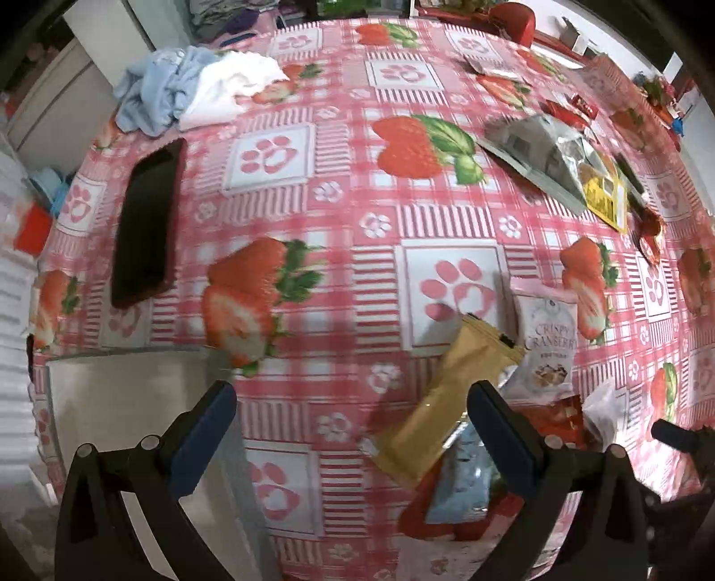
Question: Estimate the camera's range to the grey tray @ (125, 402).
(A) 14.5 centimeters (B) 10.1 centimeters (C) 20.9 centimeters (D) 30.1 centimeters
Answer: A

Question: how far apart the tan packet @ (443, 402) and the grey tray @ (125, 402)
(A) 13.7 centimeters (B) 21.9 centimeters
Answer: B

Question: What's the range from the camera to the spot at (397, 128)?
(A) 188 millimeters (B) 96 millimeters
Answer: A

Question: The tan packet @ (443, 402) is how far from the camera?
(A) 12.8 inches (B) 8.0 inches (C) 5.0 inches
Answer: C

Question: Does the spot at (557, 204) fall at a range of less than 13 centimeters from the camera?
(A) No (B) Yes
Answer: A

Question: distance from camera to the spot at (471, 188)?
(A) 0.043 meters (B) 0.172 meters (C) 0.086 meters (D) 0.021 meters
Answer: B

